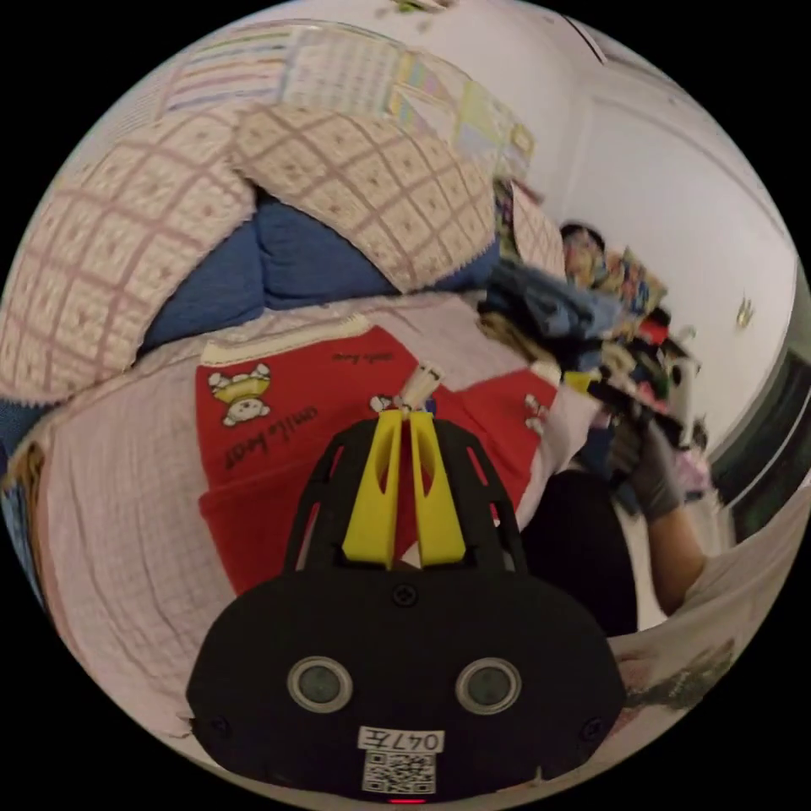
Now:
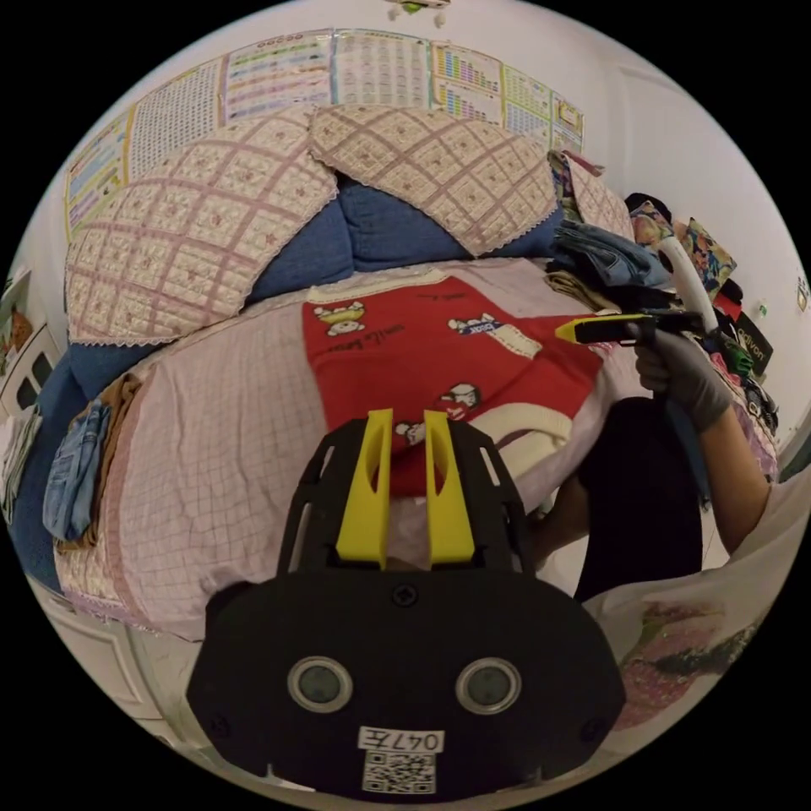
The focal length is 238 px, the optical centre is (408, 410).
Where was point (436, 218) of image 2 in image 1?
[363, 249]
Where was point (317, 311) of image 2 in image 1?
[212, 380]
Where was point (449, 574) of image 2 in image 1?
on the gripper
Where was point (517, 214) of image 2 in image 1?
[453, 246]
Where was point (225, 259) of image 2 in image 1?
[115, 300]
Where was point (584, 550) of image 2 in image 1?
hidden
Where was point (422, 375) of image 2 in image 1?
hidden
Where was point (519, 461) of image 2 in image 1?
hidden
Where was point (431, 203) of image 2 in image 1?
[359, 231]
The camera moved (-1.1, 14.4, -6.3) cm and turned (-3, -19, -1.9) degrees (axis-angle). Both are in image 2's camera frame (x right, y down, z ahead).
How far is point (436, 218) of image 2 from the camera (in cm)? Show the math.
Match in image 1: (363, 249)
Lens distortion: too large to triangulate
Estimated depth ≈ 62.9 cm
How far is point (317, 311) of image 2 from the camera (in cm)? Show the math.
Match in image 1: (212, 380)
Lens distortion: too large to triangulate
Estimated depth ≈ 49.6 cm
